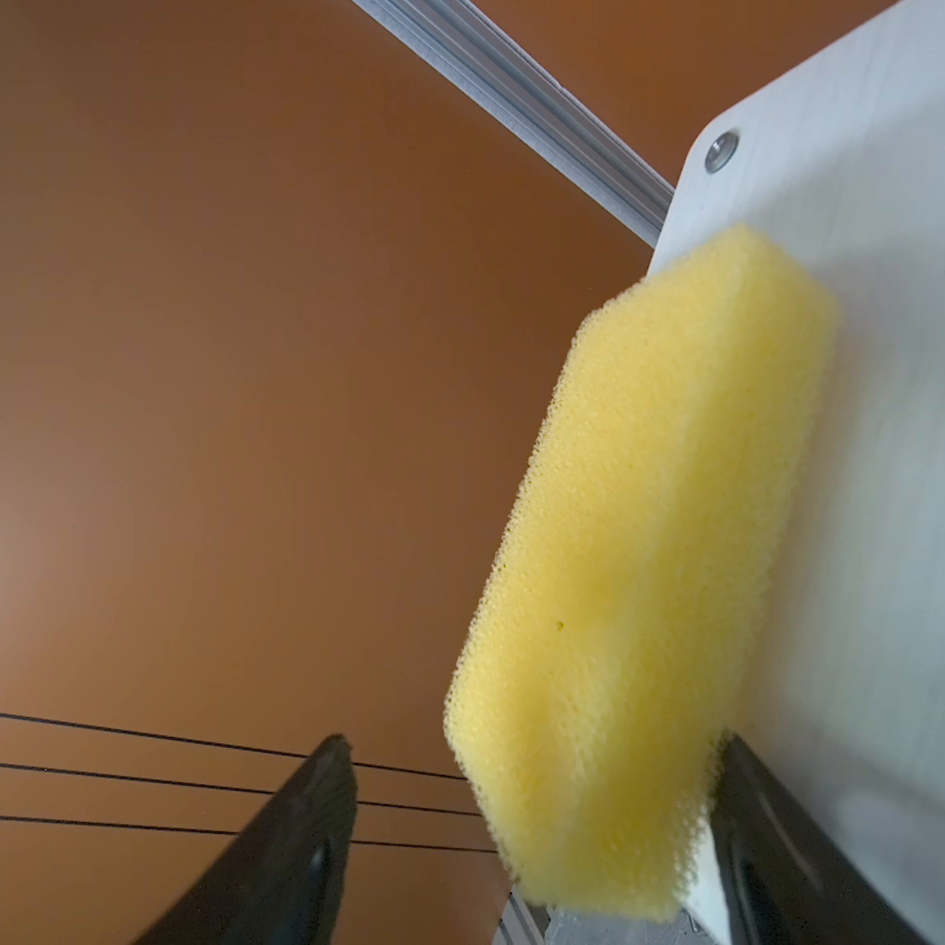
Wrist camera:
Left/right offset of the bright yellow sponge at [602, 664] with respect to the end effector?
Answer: Right: 1.4 cm
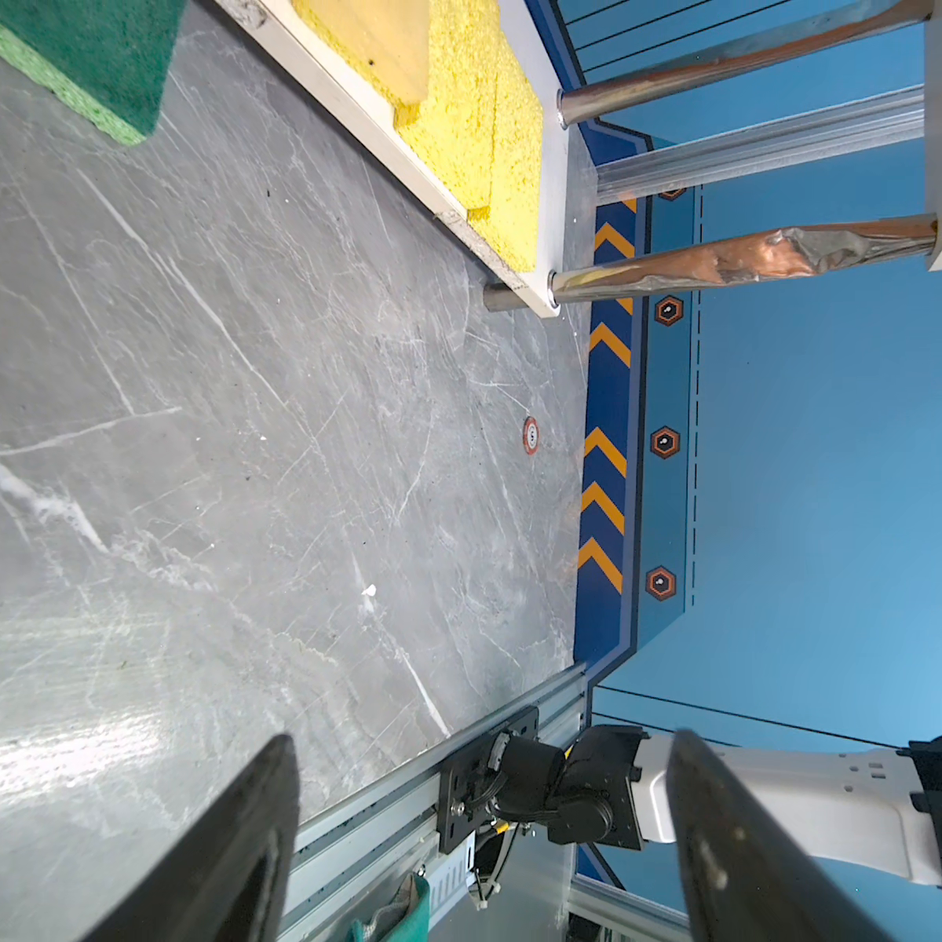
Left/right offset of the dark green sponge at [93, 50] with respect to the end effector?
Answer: Left: 13.7 cm
